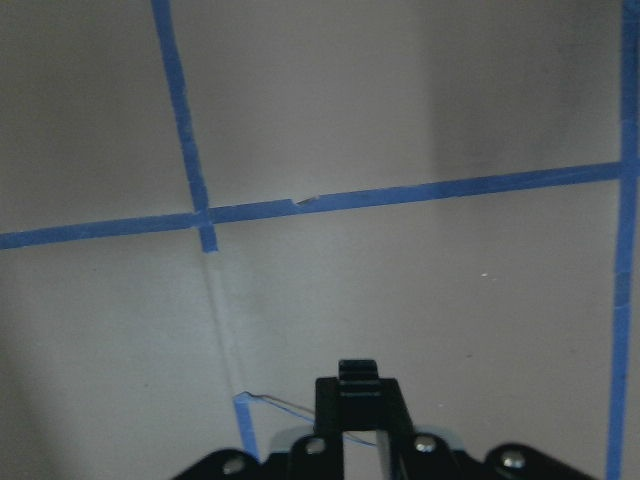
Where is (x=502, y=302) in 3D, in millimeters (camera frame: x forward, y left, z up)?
(287, -111, -38)

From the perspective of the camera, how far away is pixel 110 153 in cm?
27.3

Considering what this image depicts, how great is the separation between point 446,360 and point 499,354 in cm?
3.3

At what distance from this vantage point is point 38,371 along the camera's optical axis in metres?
0.319

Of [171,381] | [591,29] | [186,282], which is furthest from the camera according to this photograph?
[171,381]

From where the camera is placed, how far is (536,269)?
11.00 inches

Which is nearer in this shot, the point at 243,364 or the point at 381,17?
the point at 381,17

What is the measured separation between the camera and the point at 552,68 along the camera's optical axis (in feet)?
0.813

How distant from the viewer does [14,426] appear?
333mm

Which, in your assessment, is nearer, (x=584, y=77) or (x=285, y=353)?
(x=584, y=77)

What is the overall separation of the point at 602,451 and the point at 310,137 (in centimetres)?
28.6

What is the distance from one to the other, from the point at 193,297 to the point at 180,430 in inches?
4.05

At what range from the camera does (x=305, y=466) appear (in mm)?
106

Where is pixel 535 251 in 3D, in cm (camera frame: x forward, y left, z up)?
(27.6, -12.7, -0.7)

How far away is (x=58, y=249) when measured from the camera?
293 mm

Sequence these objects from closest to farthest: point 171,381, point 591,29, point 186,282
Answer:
point 591,29 → point 186,282 → point 171,381

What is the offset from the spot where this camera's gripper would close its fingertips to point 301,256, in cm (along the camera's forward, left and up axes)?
(12.5, 2.4, 4.8)

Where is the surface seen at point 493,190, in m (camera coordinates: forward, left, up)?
(0.268, -0.099, 0.029)

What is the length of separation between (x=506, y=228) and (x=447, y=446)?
18.7 centimetres

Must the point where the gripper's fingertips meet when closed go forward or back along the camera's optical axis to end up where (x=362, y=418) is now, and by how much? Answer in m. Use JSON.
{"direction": "back", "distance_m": 0.023}

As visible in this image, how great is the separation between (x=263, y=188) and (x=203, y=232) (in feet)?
0.153

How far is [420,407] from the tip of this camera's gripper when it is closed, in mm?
169

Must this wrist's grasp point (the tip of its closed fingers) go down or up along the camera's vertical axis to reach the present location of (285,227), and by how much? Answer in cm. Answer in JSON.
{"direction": "up", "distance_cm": 6.5}

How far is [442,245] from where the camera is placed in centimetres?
27.8

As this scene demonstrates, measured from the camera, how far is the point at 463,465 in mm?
111

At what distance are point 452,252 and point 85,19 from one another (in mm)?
246

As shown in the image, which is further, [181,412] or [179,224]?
[181,412]
